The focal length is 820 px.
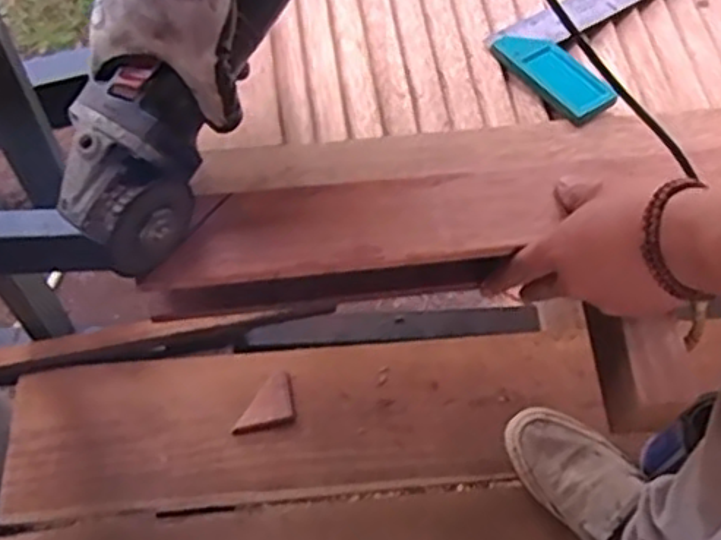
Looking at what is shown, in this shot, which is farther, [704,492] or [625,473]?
[625,473]

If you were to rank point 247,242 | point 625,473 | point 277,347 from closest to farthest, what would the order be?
point 247,242 → point 625,473 → point 277,347

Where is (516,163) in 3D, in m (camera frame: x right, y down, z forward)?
(0.110, -0.075, 0.574)

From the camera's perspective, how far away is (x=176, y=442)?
0.969 meters

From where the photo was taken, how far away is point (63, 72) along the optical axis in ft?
5.496

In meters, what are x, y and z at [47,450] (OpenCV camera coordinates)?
(-0.359, 0.206, 0.948)

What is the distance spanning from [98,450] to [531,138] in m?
0.642

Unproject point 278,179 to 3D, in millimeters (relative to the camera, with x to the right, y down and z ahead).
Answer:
(-56, -63, 564)

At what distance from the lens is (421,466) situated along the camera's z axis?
3.176ft

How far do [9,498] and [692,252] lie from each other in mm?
789

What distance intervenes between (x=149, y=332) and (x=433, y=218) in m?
0.596

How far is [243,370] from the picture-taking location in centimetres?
101.5

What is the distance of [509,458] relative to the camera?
0.971 m

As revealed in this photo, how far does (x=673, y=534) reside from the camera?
805 mm

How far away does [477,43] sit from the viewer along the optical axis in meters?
0.652

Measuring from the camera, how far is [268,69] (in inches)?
24.17

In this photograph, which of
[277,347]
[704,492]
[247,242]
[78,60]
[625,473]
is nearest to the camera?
[247,242]

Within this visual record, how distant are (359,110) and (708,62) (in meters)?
0.288

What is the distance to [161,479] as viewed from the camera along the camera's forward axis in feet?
3.094

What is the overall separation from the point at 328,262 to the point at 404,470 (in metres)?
0.504

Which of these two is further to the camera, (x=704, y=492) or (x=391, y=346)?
(x=391, y=346)

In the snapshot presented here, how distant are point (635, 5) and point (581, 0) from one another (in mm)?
49
